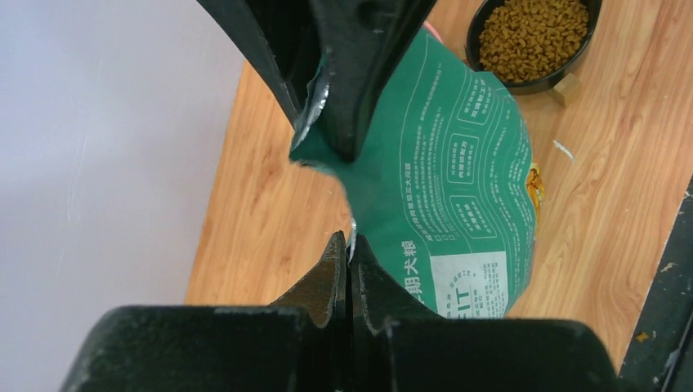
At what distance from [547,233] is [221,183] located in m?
0.582

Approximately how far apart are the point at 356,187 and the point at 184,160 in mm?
611

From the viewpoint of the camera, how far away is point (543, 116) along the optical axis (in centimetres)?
40.9

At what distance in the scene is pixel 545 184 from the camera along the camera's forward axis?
40.2 cm

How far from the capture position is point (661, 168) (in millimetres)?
349

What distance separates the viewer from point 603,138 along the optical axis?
1.236 feet

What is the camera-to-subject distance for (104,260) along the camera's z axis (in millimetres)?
597

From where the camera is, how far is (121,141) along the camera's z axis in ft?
1.865

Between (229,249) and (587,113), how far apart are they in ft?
2.007

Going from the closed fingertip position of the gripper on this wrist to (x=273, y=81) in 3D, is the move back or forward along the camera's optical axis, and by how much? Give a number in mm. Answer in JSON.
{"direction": "back", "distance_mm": 40}

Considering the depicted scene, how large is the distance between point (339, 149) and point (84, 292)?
65.9 centimetres

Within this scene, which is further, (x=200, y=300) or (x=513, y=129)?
(x=200, y=300)

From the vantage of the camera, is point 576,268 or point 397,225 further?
point 576,268

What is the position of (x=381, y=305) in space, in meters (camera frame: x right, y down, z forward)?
(0.006, 0.023, 0.077)

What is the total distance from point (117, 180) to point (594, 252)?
2.252 feet

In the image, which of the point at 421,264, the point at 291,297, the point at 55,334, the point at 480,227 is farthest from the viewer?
the point at 55,334

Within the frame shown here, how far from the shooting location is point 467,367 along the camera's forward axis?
0.031m

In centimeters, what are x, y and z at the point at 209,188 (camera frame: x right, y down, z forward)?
(-29.5, -2.3, 72.4)

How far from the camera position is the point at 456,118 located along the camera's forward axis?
0.213 metres

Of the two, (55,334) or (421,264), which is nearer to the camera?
(421,264)

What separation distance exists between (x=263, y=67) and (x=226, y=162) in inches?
25.40

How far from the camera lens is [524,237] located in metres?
0.241

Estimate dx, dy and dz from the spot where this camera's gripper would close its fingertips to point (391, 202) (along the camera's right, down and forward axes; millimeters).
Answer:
(20, -16, 22)

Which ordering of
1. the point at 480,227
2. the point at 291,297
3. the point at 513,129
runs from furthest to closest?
the point at 513,129 → the point at 480,227 → the point at 291,297

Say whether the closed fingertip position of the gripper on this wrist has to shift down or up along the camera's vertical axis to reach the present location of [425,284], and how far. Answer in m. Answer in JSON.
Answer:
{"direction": "down", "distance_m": 0.023}

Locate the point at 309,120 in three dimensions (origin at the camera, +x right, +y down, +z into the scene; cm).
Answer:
(-1.5, -2.7, 11.9)

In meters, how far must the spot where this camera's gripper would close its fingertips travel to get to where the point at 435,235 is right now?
0.057
